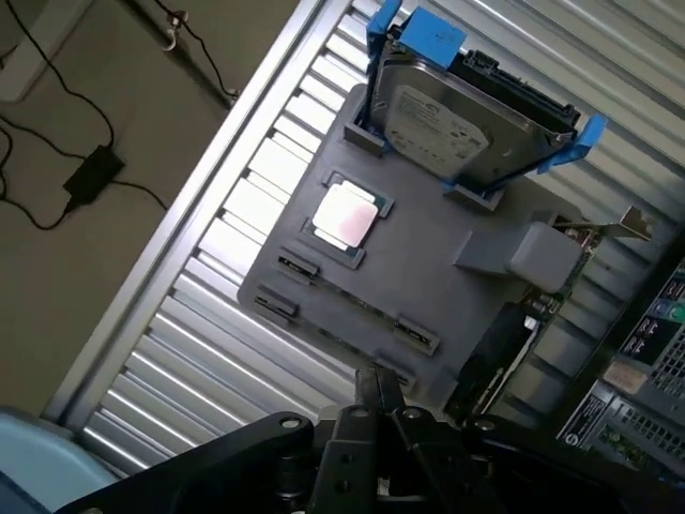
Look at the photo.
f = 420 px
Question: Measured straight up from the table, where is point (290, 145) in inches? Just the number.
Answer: 0

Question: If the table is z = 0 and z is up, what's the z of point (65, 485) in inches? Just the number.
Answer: 2

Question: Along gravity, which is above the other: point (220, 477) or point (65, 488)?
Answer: point (220, 477)

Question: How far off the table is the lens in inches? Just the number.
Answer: 14

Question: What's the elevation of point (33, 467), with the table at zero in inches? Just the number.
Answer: 2

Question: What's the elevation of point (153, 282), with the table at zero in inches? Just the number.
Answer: 0

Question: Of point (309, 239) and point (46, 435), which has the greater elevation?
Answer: point (46, 435)

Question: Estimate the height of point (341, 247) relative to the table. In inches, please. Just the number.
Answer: 1

